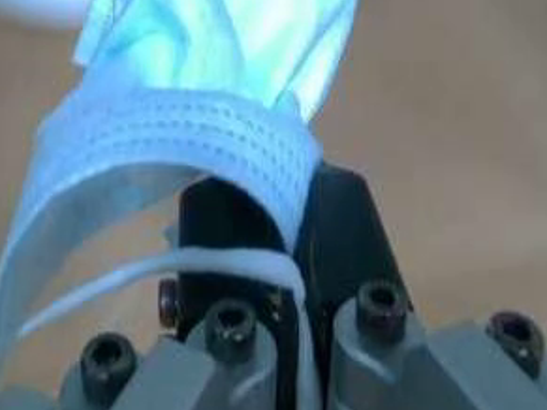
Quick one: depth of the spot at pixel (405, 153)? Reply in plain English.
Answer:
The depth of the spot at pixel (405, 153) is 15.5 inches.
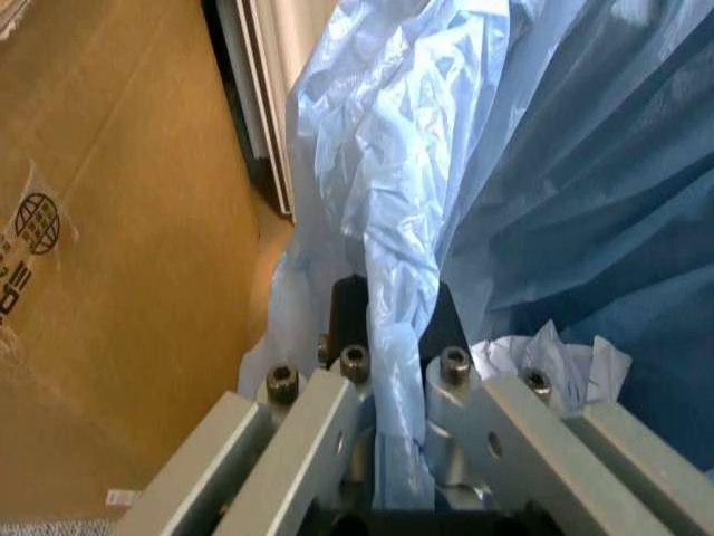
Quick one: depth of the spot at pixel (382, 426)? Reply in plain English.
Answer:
The depth of the spot at pixel (382, 426) is 3.5 inches.
